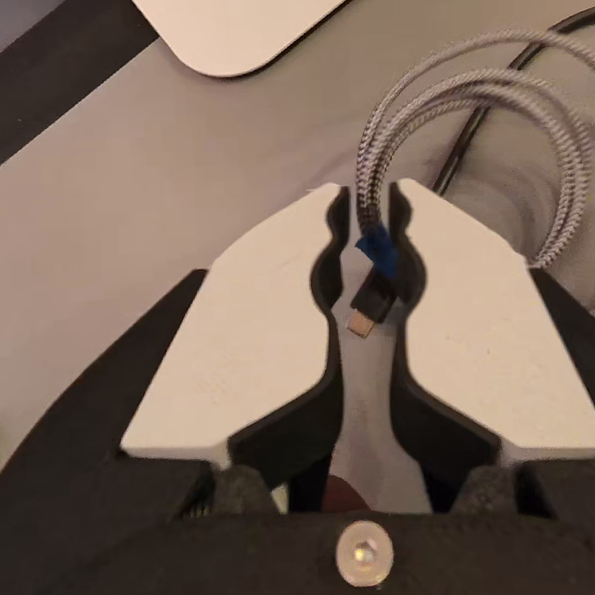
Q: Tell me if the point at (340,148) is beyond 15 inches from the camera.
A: no
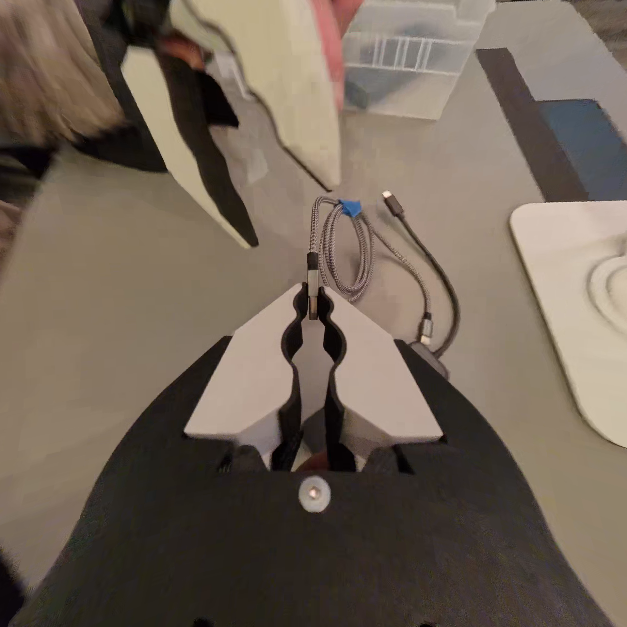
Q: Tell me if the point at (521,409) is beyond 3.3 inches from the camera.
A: yes
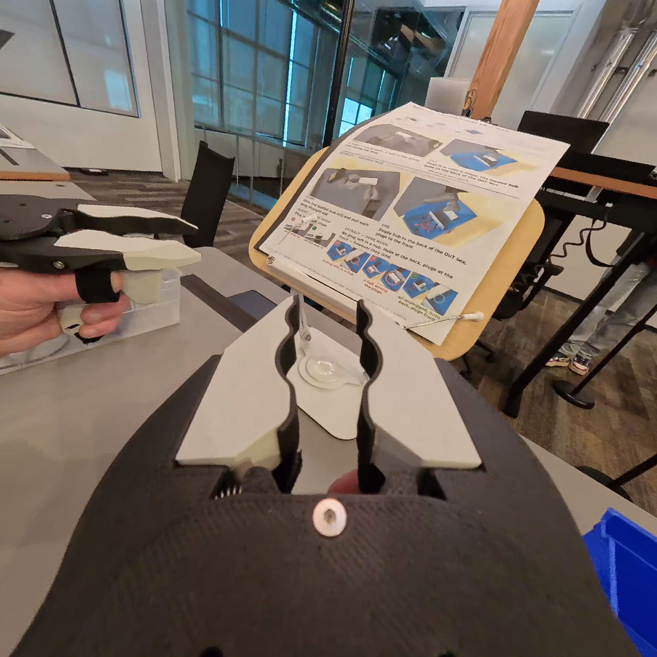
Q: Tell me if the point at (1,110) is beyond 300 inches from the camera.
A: no
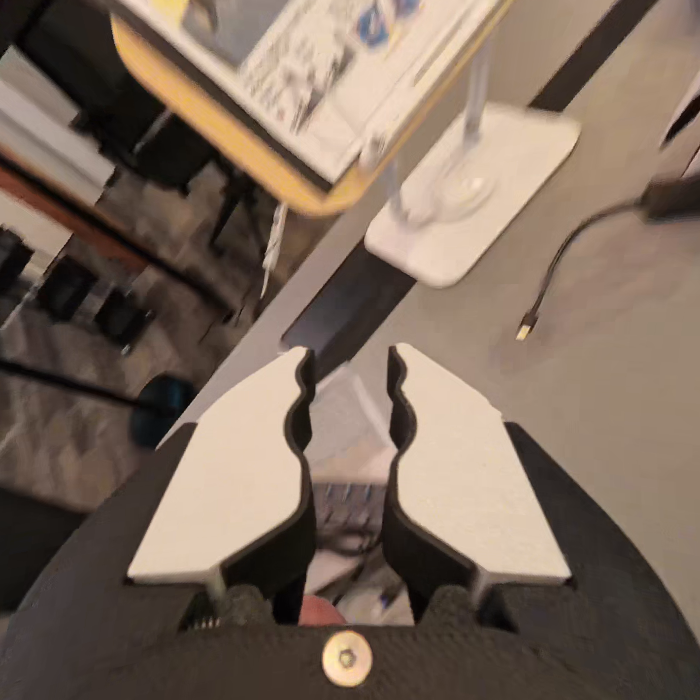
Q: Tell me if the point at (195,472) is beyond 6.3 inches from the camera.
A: no
